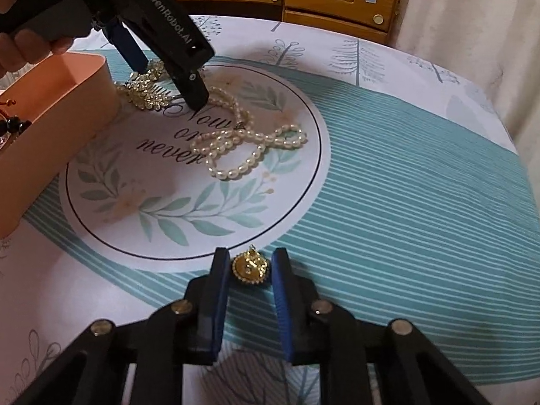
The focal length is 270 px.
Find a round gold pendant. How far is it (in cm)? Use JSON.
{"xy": [249, 268], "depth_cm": 12.2}
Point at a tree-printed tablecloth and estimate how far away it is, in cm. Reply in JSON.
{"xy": [400, 165], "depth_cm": 16.9}
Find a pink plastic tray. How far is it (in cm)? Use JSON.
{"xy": [43, 130], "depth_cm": 13.9}
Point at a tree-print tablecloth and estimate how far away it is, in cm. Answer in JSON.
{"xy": [423, 190], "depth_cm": 15.6}
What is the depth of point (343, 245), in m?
0.14
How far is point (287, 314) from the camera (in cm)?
7.6
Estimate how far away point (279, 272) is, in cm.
9.8
